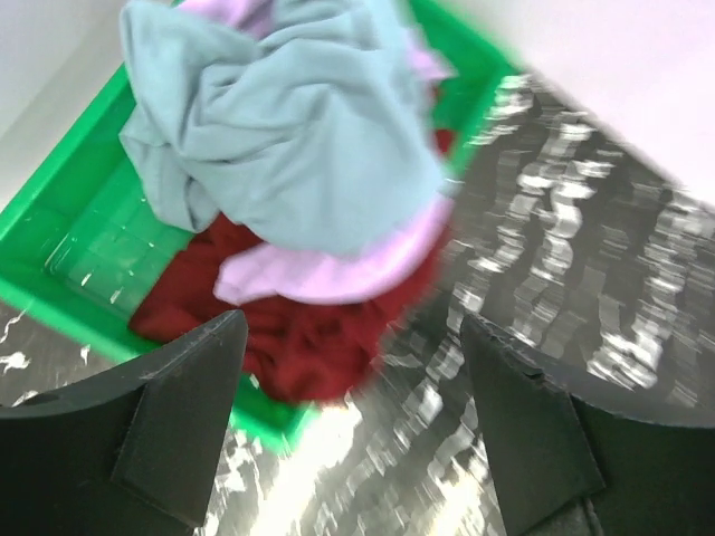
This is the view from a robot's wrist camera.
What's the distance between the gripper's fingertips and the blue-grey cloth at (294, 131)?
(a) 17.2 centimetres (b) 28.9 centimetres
a
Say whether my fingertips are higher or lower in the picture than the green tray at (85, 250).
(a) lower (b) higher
a
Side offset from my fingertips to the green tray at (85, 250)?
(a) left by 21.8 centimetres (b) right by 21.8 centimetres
a
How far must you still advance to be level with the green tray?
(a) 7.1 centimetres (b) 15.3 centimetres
b
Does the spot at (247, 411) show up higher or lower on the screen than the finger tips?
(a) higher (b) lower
b
